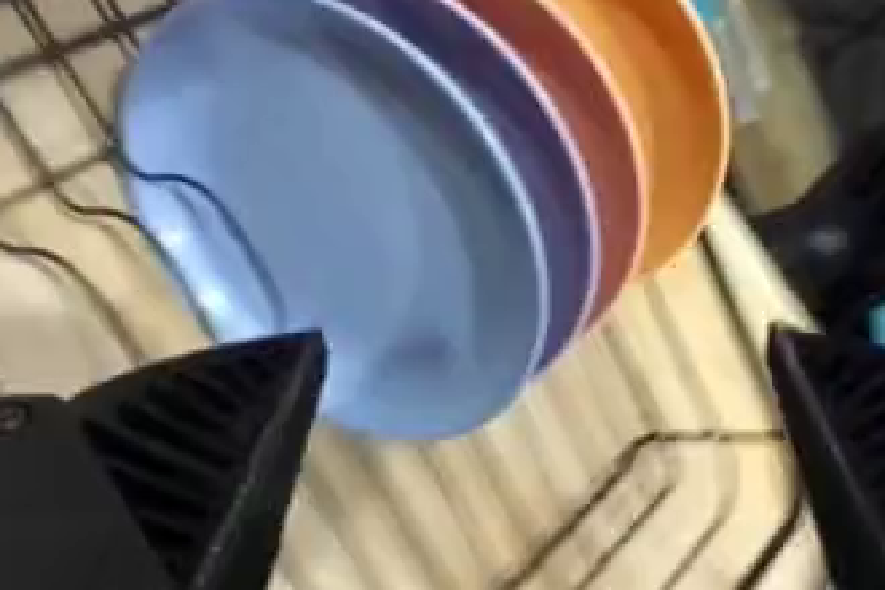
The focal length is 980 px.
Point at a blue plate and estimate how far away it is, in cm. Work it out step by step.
Position in the image: (374, 248)
Edge pixels: (137, 60), (539, 355)
Apparent span = sqrt((539 - 137)^2 + (355 - 60)^2) = 499 px
True span: about 17.7 cm
Distance from the camera = focal length * true span / apparent span = 980 * 17.7 / 499 = 34.8 cm
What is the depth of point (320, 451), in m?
0.442
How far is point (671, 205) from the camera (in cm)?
39.4
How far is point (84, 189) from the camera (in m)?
0.378
